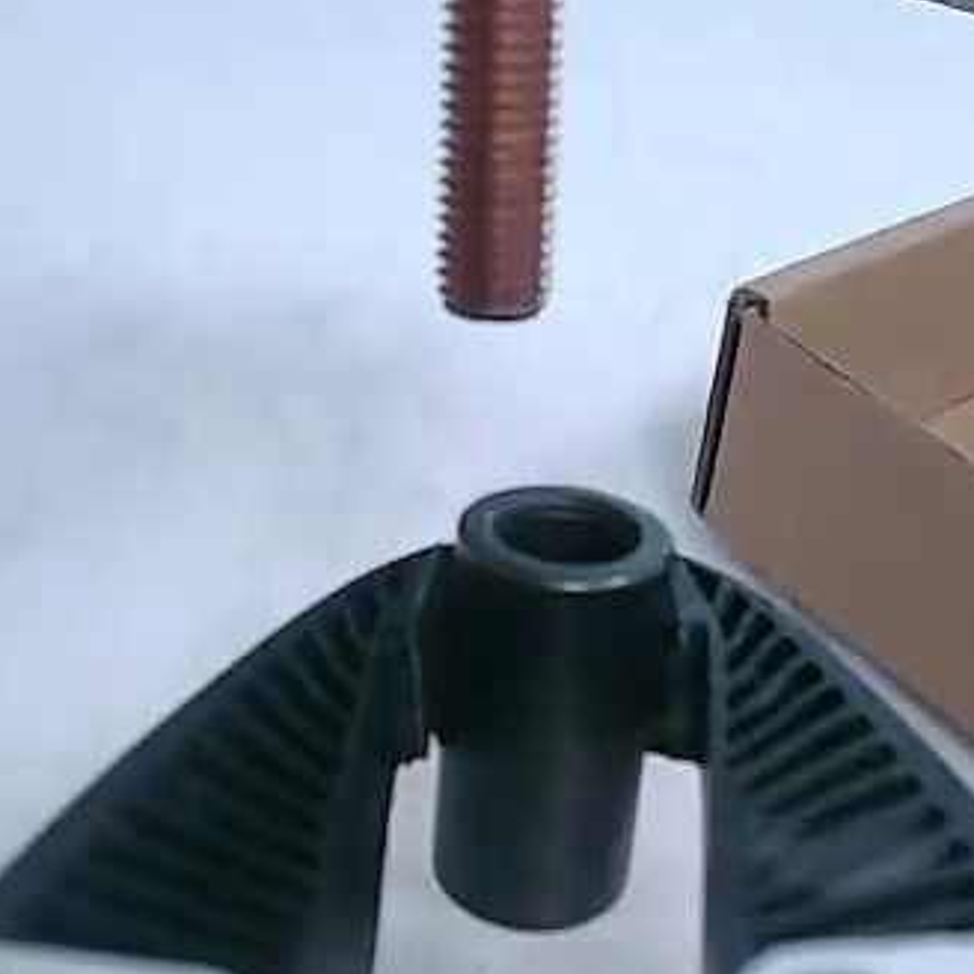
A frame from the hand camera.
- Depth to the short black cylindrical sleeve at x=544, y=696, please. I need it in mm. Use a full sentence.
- From where the picture was taken, the short black cylindrical sleeve at x=544, y=696 is about 114 mm away.
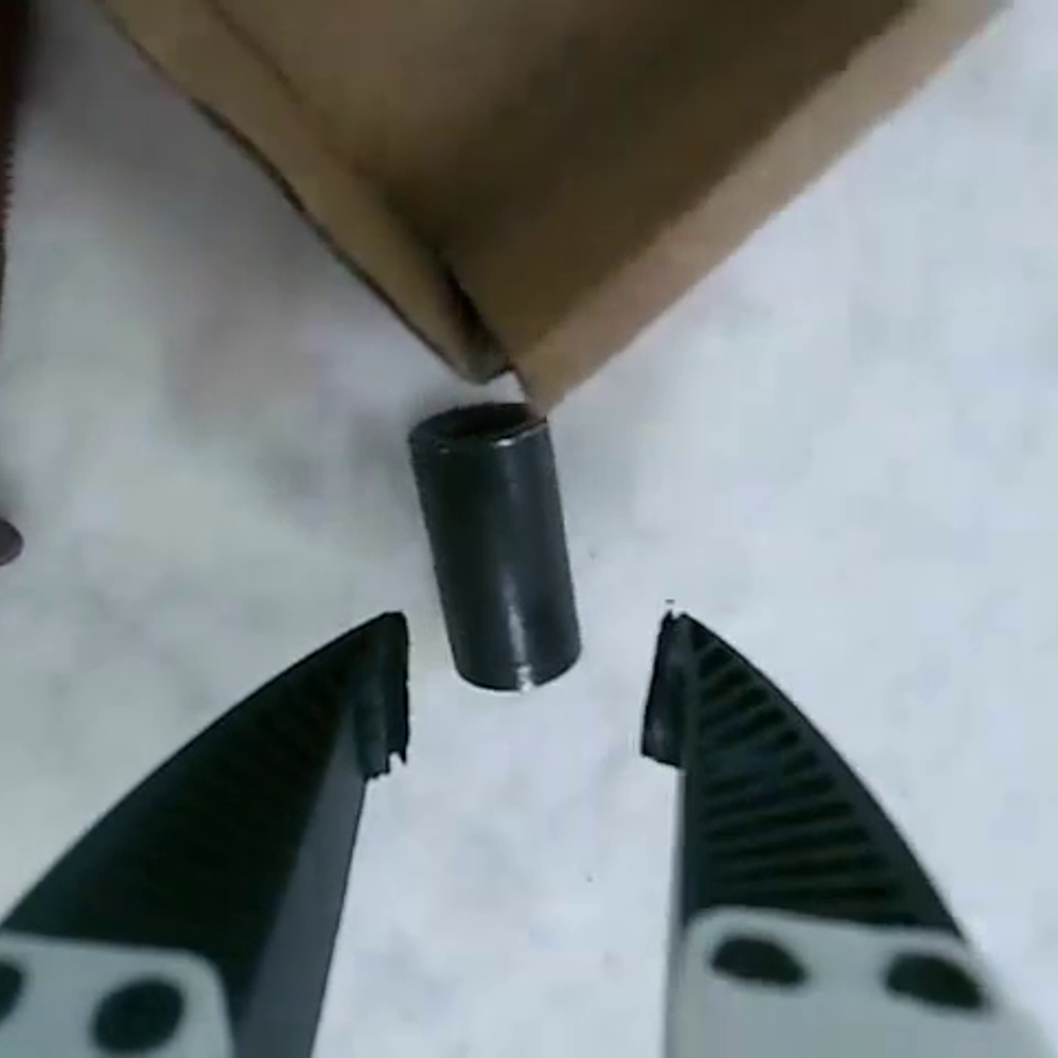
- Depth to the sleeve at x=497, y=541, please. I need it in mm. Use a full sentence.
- From where the picture was taken, the sleeve at x=497, y=541 is about 132 mm away.
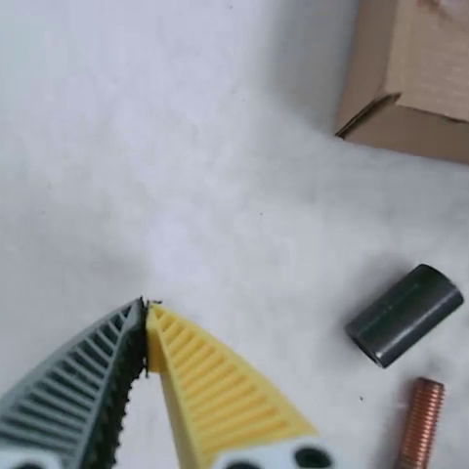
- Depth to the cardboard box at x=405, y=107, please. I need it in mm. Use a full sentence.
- From where the picture was taken, the cardboard box at x=405, y=107 is about 117 mm away.
